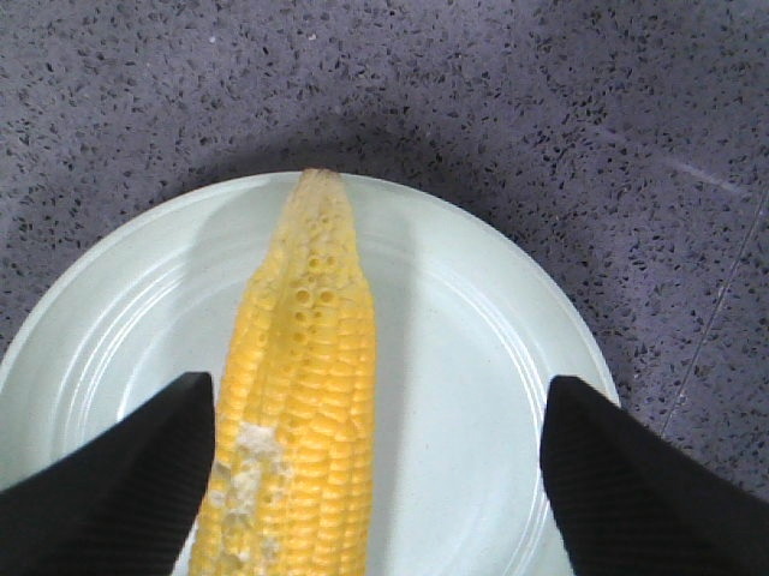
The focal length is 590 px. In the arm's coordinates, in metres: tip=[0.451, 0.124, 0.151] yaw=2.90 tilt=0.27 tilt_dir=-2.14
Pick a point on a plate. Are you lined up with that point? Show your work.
Plate: at (481, 361)
Where the gripper would land: (373, 373)
Offset right in the picture ≈ 0.038 m
Offset up in the picture ≈ -0.008 m, ignoring height (the point only appears above the landing spot because of the viewpoint)
Picture right, in the arm's axes = (cos(yaw), sin(yaw)) = (cos(2.90), sin(2.90)) = (-0.971, 0.239)
Picture up, in the arm's axes = (-sin(yaw), cos(yaw)) = (-0.239, -0.971)
Move = offset right × picture right + offset up × picture up = 0.038 × (-0.971, 0.239) + (-0.008) × (-0.239, -0.971) = (-0.035, 0.017) m
New position = tip + move = (0.451, 0.124) + (-0.035, 0.017) = (0.416, 0.141) m
Distance to move = √((-0.035)² + 0.017²) = 0.039 m
Lined up (within 0.02 m)? 0.039 ≥ 0.02, so no
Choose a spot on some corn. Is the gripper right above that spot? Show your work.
Corn: at (306, 361)
Where the gripper would land: (373, 373)
Offset right in the picture ≈ -0.016 m
Offset up in the picture ≈ 0.003 m
Picture right, in the arm's axes = (cos(yaw), sin(yaw)) = (cos(2.90), sin(2.90)) = (-0.971, 0.239)
Picture up, in the arm's axes = (-sin(yaw), cos(yaw)) = (-0.239, -0.971)
Move = offset right × picture right + offset up × picture up = -0.016 × (-0.971, 0.239) + 0.003 × (-0.239, -0.971) = (0.015, -0.007) m
New position = tip + move = (0.451, 0.124) + (0.015, -0.007) = (0.466, 0.117) m
Distance to move = √(0.015² + (-0.007)²) = 0.017 m
Lined up (within 0.02 m)? 0.017 < 0.02, so yes
